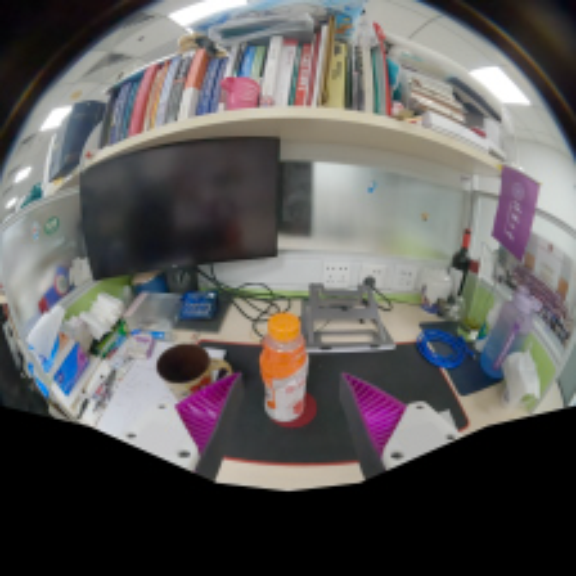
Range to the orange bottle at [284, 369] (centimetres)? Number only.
25.6
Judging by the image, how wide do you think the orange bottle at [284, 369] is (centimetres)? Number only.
5.7
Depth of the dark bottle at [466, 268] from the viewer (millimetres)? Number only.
550
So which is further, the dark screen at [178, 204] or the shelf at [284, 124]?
dark screen
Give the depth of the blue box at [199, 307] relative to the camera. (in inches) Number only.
22.7
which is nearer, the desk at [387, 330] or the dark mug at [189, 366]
dark mug
